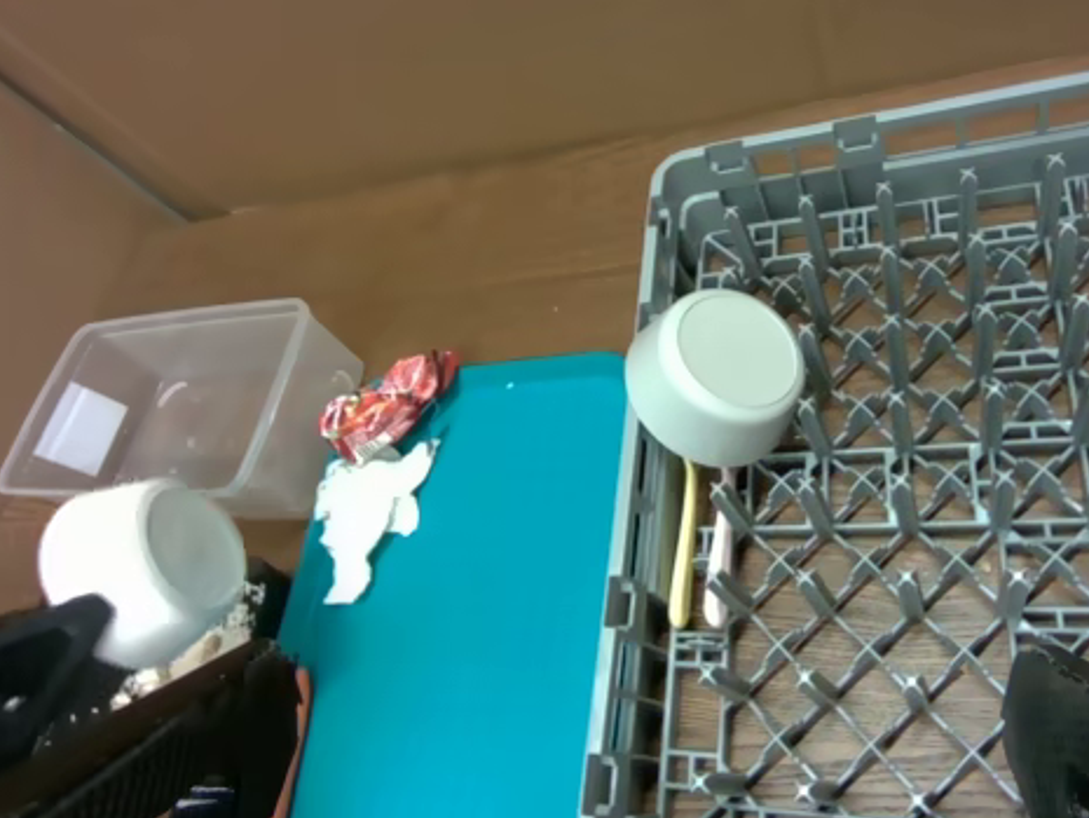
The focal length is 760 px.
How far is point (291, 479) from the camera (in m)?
0.637
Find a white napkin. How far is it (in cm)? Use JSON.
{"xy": [366, 502], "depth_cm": 63.7}
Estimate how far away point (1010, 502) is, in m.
0.426
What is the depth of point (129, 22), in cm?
67.7
